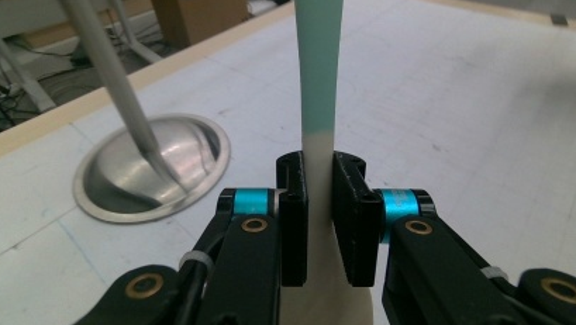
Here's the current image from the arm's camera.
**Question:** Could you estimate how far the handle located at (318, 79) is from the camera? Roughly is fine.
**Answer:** Close to 3 in.

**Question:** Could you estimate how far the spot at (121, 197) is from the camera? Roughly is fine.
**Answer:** Close to 10 in.

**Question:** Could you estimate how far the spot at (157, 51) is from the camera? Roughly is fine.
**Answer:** Close to 77 in.

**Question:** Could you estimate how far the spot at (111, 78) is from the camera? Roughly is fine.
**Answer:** Close to 9 in.

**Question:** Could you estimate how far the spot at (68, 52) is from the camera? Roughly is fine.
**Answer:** Close to 78 in.

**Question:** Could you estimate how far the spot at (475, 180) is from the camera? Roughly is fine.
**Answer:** Close to 11 in.

